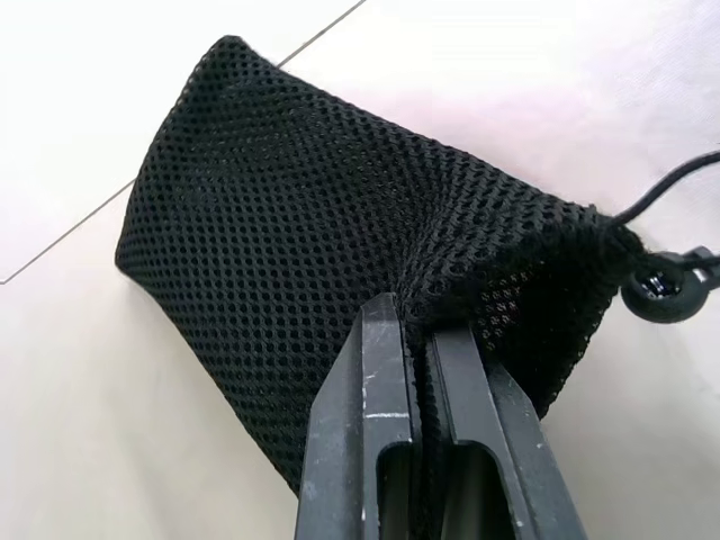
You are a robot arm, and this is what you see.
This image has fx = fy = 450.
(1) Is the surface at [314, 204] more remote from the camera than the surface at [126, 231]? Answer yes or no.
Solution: no
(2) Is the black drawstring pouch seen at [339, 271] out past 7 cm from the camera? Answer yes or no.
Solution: yes
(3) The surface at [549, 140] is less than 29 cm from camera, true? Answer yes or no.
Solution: yes
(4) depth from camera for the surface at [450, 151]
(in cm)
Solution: Approximately 11.2 cm.
